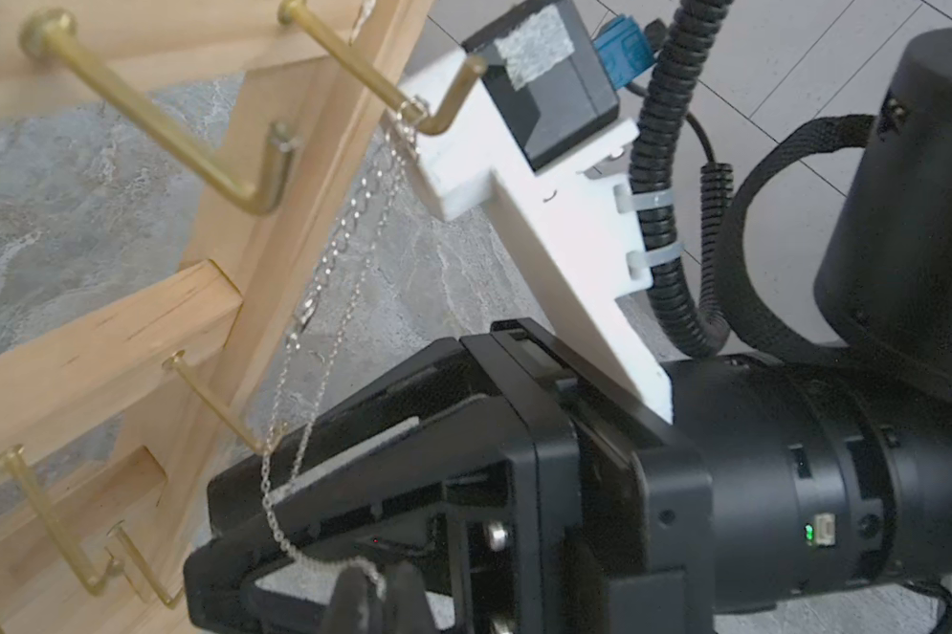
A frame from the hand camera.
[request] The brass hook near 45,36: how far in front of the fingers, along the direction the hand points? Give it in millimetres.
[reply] roughly 12 mm
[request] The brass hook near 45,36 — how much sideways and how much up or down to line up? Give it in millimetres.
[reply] left: 39 mm / up: 73 mm
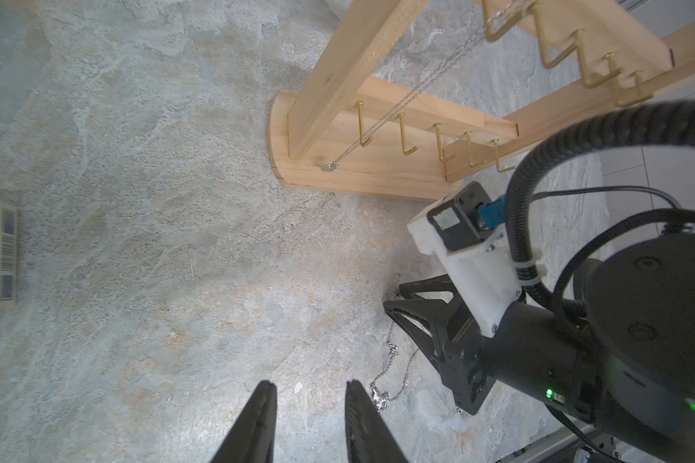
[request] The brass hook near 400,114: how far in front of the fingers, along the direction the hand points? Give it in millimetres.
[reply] roughly 157 mm
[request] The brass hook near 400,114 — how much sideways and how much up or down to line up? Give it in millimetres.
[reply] right: 69 mm / up: 79 mm
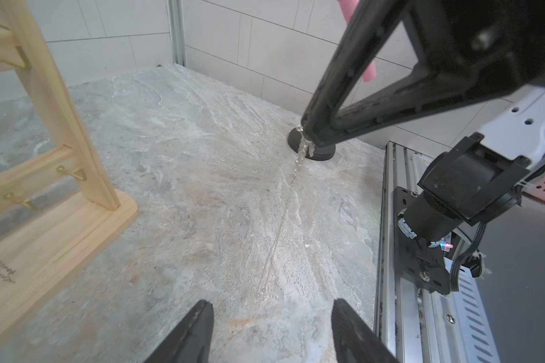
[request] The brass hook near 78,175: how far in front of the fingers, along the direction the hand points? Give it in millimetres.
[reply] roughly 127 mm
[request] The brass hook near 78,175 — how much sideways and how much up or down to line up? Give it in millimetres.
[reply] left: 196 mm / up: 8 mm
